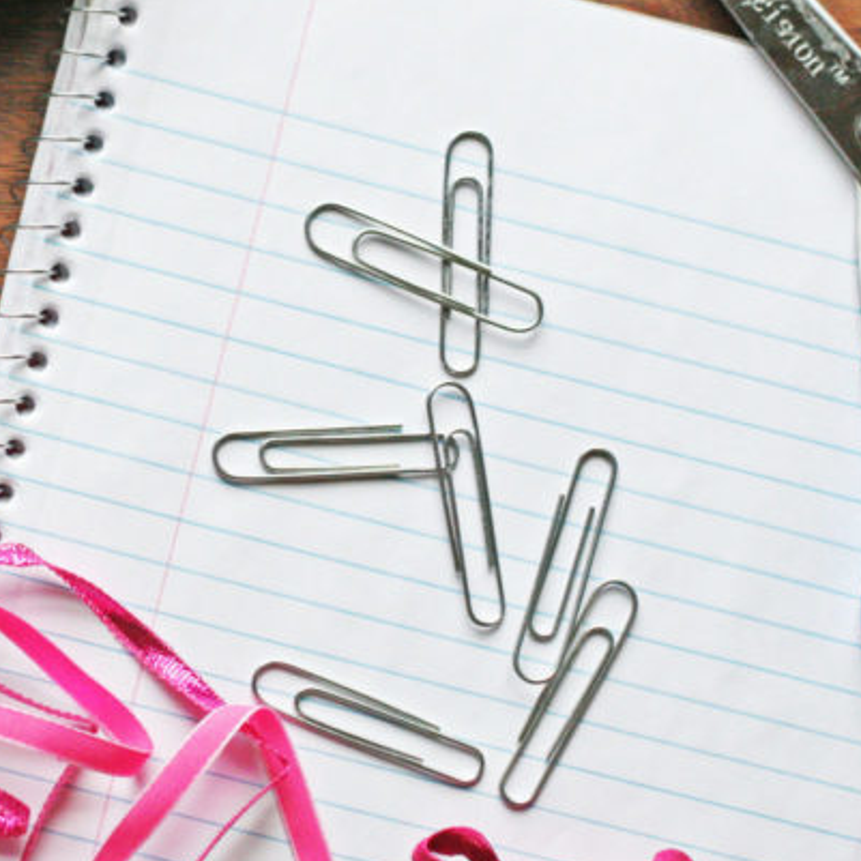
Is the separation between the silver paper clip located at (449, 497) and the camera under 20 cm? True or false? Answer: false
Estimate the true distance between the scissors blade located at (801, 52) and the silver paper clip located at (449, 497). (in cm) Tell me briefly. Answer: Looks like 11.1 cm.
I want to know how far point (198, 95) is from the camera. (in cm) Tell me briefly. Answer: Approximately 39.8 cm.
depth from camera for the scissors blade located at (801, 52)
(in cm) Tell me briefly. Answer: About 39.6 cm.
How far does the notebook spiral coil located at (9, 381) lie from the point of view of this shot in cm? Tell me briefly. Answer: 39.4 cm.
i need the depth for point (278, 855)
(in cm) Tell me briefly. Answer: Around 39.0 cm.
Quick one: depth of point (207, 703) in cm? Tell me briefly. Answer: Maybe 38.9 cm.
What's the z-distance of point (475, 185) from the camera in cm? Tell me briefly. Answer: Somewhere near 39.9 cm.
